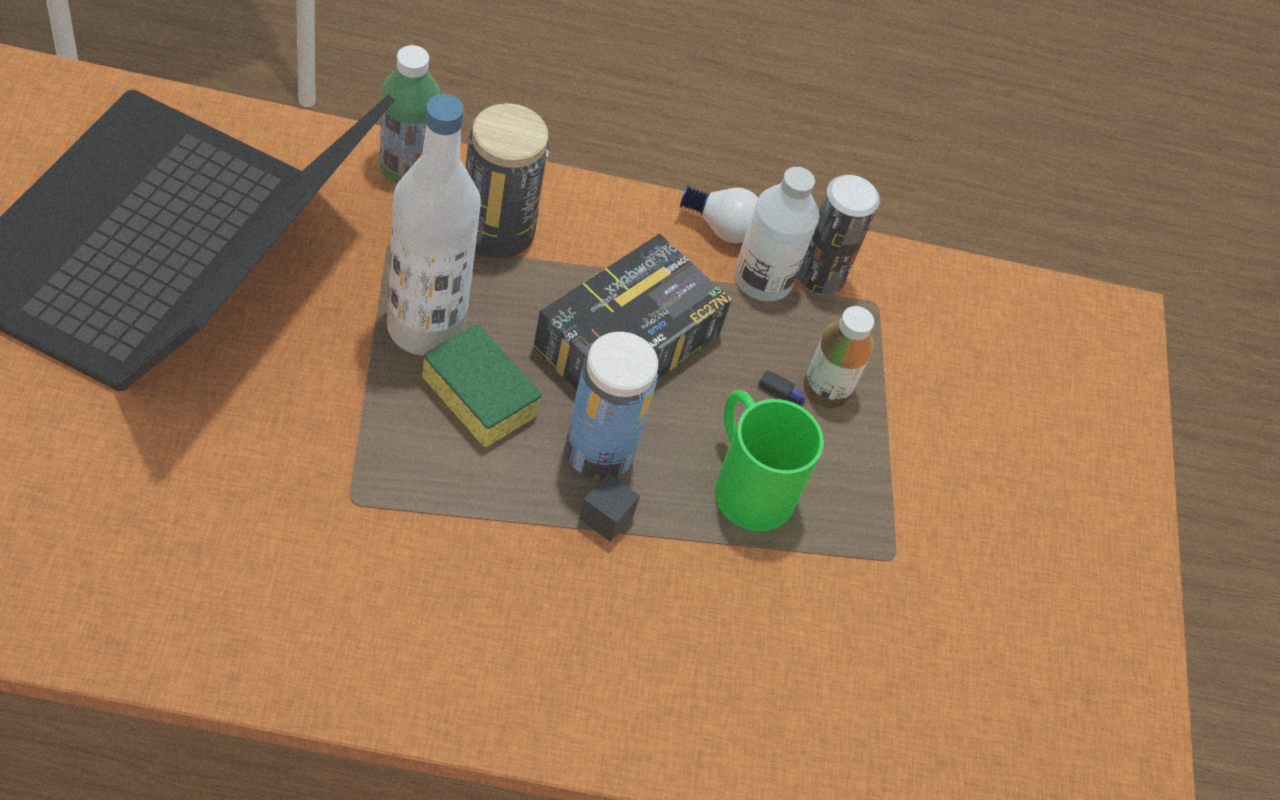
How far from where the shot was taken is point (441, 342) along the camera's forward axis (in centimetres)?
153.2

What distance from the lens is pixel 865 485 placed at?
1543mm

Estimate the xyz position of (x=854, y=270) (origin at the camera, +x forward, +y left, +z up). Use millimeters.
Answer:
(1694, -226, 136)

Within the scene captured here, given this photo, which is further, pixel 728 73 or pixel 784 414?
pixel 728 73

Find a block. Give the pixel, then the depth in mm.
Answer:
(609, 507), 1441 mm

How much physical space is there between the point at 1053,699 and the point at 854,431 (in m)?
0.315

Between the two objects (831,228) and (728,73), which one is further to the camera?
(728,73)

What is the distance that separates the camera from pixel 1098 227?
2.830m

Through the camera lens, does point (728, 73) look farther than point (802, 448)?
Yes

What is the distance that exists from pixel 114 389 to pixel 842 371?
0.676m

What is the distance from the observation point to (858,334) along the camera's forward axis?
1.502 meters

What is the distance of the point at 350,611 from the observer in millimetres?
1387

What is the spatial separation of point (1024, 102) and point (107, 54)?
5.337 ft

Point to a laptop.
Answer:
(145,235)

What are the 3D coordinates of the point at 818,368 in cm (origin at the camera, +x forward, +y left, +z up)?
(155.3, -17.2, 3.0)

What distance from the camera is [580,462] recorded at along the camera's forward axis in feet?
4.854

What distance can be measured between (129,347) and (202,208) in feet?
0.583

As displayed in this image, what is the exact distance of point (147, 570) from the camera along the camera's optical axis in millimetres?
1377

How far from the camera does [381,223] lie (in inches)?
64.05
